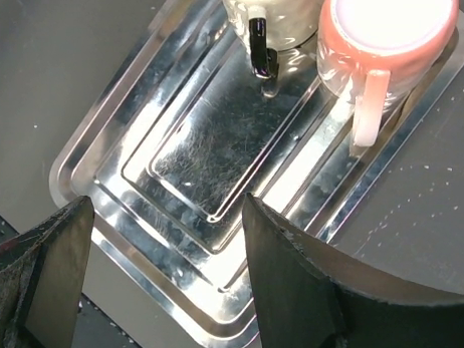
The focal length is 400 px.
<question>If the left and right halves of the photo were swapped, would the mug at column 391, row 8 end up in the left half?
[a] yes
[b] no</question>
<answer>a</answer>
<question>With x increasing rightward, is the step dx from the image centre to the mug positive?
[a] yes
[b] no</question>
<answer>a</answer>
<question>From one position equally far from both, which of the mug or the handle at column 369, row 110 would only fit entirely in the frame at a wider zoom?
[a] the mug
[b] the handle</question>
<answer>a</answer>
